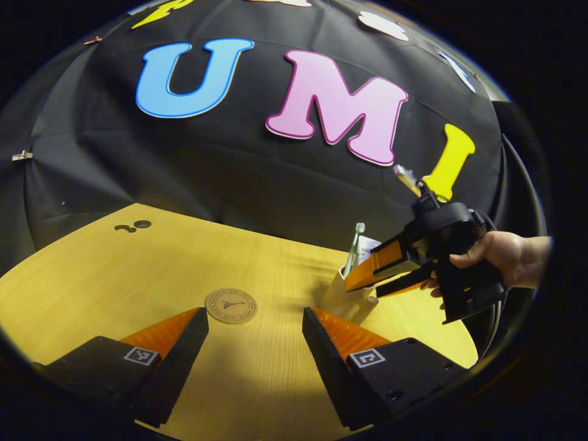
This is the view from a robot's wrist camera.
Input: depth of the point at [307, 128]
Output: Approx. 44.8 cm.
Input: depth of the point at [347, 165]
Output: Approx. 51.8 cm.
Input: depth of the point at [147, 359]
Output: Approx. 4.8 cm.
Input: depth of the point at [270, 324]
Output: Approx. 27.6 cm.
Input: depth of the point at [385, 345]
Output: Approx. 7.9 cm.
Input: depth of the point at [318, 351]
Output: Approx. 9.9 cm.
